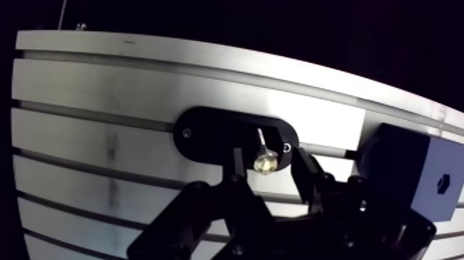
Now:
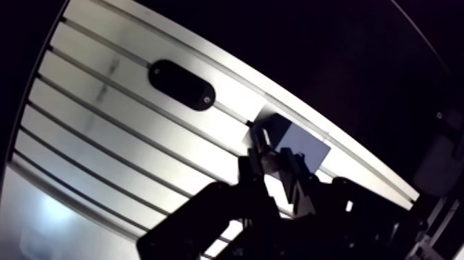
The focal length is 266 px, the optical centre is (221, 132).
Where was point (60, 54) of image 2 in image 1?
[33, 155]
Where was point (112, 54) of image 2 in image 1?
[103, 129]
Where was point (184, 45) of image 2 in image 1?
[211, 70]
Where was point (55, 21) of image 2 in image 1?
[7, 111]
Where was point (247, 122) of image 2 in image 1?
[347, 153]
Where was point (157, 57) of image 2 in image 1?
[179, 109]
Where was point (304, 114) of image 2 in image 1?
[413, 108]
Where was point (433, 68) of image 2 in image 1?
out of view
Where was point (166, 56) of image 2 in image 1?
[191, 100]
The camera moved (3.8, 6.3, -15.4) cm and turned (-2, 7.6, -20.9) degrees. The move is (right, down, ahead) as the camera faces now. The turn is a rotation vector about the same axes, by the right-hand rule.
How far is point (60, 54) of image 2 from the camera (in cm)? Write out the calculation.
In image 1: (33, 155)
Lens distortion: too large to triangulate
Estimated depth ≈ 35.0 cm
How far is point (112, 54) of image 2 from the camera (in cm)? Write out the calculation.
In image 1: (103, 129)
Lens distortion: too large to triangulate
Estimated depth ≈ 35.4 cm
